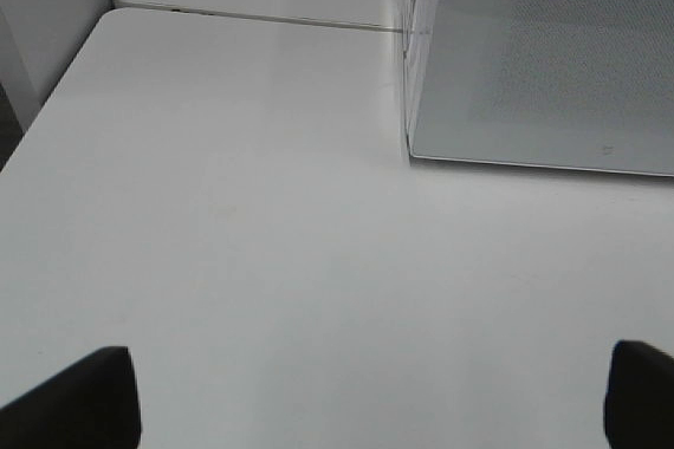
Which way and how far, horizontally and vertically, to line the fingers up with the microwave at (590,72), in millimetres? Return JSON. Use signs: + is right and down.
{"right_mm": 175, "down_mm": -28}
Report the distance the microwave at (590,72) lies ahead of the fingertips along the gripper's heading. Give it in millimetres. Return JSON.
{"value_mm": 377}
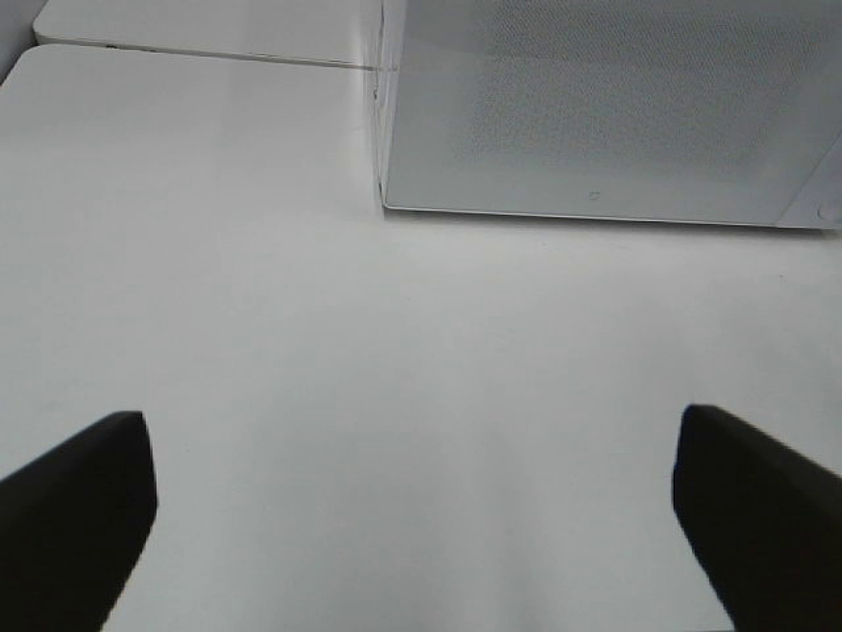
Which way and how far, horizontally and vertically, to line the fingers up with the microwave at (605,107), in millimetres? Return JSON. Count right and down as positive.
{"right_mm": 143, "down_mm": -26}
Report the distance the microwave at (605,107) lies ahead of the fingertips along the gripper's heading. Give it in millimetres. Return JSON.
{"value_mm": 391}
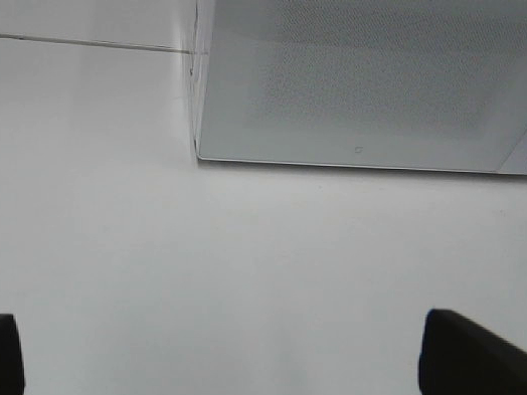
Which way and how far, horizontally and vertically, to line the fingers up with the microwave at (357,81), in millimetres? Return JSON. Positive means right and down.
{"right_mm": 134, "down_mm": -26}
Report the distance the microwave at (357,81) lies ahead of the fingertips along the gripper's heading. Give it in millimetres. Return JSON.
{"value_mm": 391}
